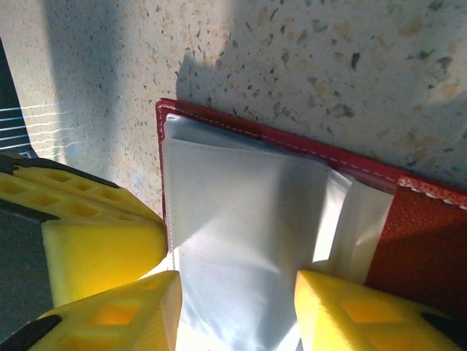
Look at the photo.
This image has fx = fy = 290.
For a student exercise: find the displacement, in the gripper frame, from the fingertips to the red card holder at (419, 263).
In the end effector's own frame, reaching the red card holder at (419, 263) takes a move of 4.2 cm right, 2.5 cm up and 1.8 cm back.
